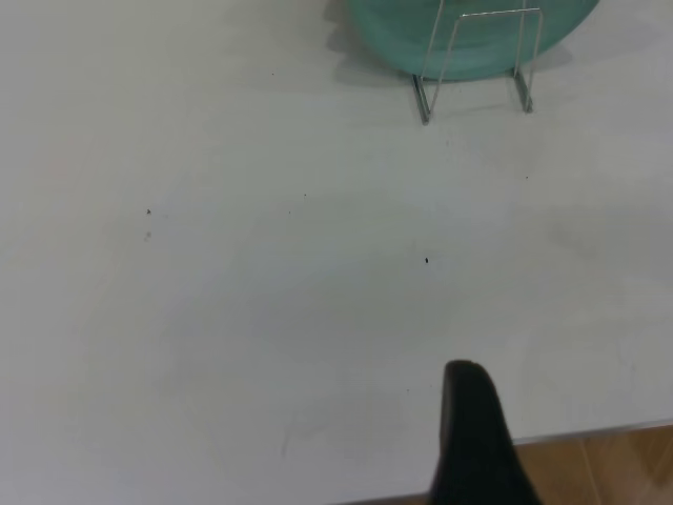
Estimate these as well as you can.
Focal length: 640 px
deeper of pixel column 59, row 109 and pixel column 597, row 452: pixel column 59, row 109
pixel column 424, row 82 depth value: 22 in
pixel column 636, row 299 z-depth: 18 in
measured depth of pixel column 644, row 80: 21 in
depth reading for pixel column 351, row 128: 21 in
